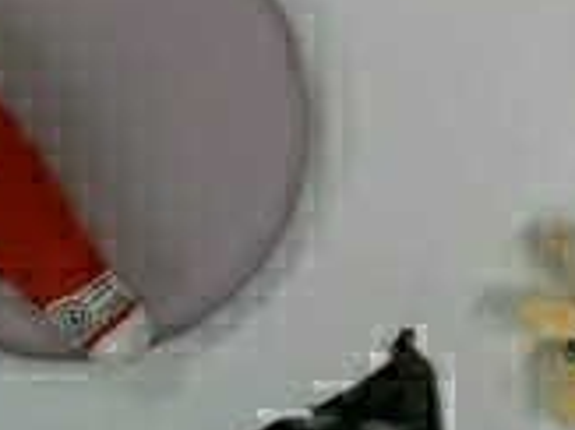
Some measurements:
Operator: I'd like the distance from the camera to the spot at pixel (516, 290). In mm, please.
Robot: 561
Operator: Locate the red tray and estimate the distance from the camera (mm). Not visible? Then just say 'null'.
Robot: null
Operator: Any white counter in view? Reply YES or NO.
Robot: YES
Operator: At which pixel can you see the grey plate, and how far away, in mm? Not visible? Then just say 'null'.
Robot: (139, 37), 560 mm
